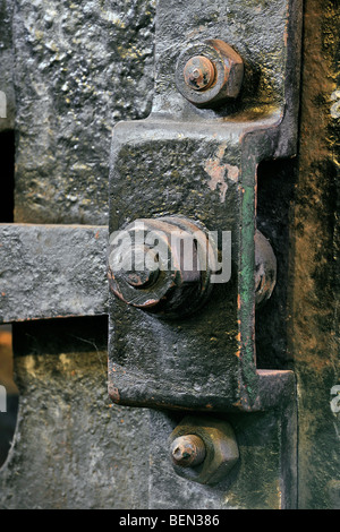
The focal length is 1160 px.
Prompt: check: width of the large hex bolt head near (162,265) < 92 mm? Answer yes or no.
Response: yes

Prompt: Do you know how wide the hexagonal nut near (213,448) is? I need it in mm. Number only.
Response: 32

